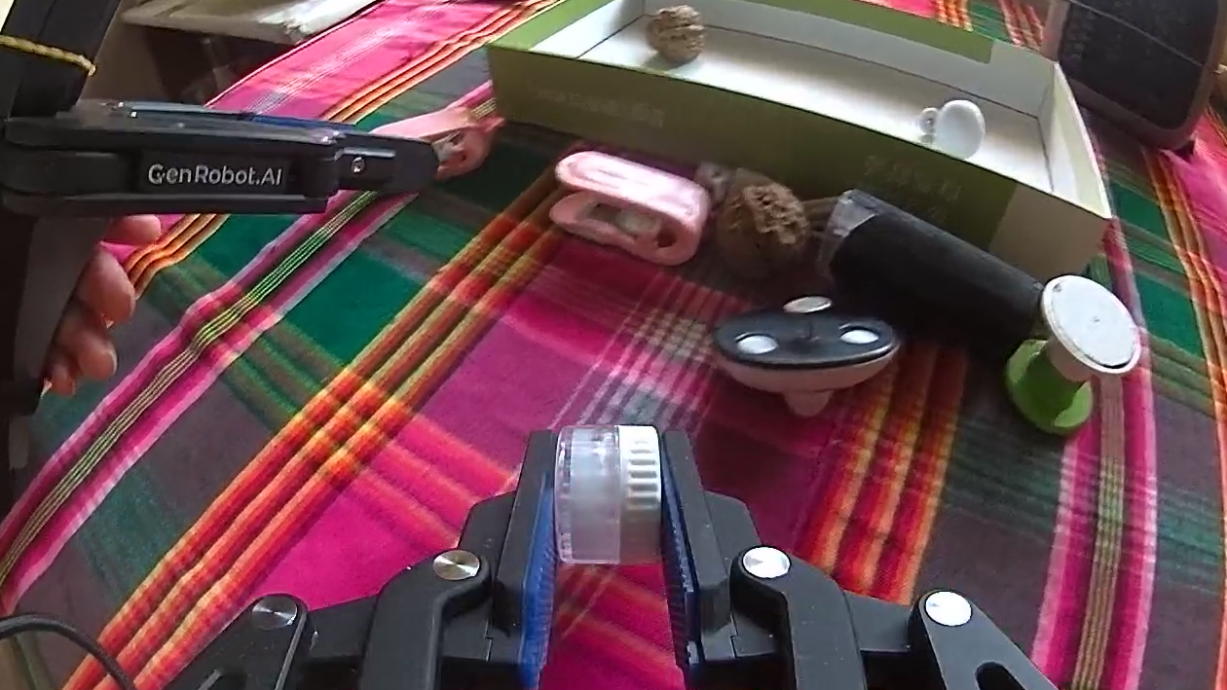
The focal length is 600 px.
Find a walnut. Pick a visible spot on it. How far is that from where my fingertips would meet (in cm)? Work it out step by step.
Where the fingertips would meet: pixel (606, 463), depth ≈ 12.9 cm
Walnut: pixel (762, 226), depth ≈ 16.2 cm
Forward = object depth - fingertip depth = 16.2 - 12.9 = 3.3 cm
Right of the fingertips ≈ 4.4 cm
Down from the fingertips ≈ -5.7 cm
Straight-line distance = √(forward² + right² + down²) = √(3.3² + 4.4² + (-5.7)²) = 7.9 cm
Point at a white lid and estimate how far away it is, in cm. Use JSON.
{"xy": [609, 492], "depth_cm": 9.8}
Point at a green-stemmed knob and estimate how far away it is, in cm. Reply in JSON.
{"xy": [1073, 342], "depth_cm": 11.3}
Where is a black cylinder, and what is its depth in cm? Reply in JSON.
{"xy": [927, 284], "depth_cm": 14.7}
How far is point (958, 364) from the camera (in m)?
0.150
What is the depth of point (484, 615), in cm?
7.0
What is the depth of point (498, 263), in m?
0.188
